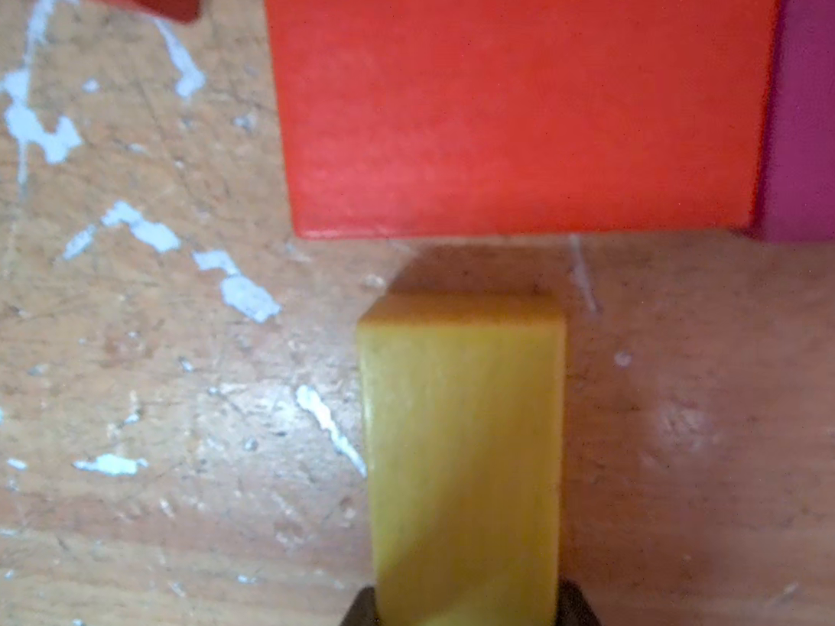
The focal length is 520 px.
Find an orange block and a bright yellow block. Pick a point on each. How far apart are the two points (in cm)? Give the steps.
Orange block: pixel (553, 97), depth: about 6.0 cm
Bright yellow block: pixel (461, 358), depth: about 6.9 cm
Difference across the image: about 3.1 cm
Depth difference = 6.9 - 6.0 = 0.9 cm
Straight-line distance = sqrt(difference across the image^2 + depth difference^2) = sqrt(3.1^2 + 0.9^2) = 3.2 cm
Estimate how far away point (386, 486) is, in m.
0.074
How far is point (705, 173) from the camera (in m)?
0.061
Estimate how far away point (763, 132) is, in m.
0.061
